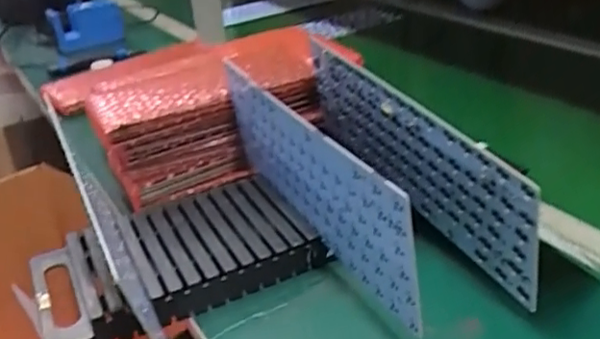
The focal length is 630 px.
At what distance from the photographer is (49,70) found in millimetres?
1224

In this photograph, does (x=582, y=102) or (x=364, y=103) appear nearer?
(x=364, y=103)

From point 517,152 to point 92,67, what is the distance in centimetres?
88.5

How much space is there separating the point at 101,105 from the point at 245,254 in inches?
9.59

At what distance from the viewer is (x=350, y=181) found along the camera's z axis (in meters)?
0.437

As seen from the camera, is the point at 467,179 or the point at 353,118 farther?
the point at 353,118

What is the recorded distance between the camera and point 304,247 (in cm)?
54.0

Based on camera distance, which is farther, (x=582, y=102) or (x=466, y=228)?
(x=582, y=102)

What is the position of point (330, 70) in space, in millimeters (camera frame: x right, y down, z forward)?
(31, -99, 630)

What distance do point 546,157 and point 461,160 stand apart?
982 millimetres

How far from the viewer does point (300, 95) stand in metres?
0.693

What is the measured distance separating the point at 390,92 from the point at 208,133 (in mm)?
219

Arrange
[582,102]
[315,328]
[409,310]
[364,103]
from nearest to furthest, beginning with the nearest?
[409,310] → [315,328] → [364,103] → [582,102]

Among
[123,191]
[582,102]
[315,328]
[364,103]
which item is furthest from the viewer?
[582,102]

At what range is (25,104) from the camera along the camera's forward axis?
1875 millimetres

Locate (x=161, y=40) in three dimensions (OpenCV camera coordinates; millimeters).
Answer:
(-273, -252, 1228)

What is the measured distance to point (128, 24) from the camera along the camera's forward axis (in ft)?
4.785

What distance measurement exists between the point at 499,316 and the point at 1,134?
6.106 feet

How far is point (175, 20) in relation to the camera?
54.36 inches

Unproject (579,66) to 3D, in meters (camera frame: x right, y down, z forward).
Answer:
(0.533, -0.196, 1.194)

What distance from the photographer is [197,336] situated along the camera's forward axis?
0.485 metres

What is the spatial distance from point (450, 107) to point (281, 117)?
849 mm

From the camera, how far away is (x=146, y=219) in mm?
596
